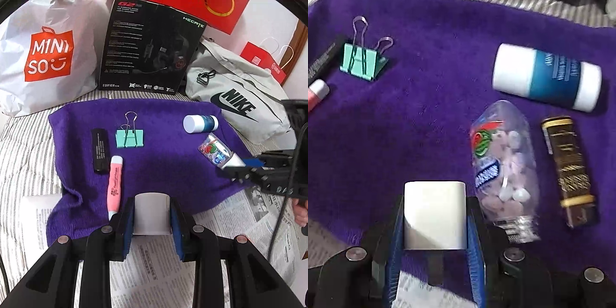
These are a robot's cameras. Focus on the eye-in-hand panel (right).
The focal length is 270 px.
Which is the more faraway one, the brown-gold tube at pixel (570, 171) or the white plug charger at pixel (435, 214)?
The brown-gold tube
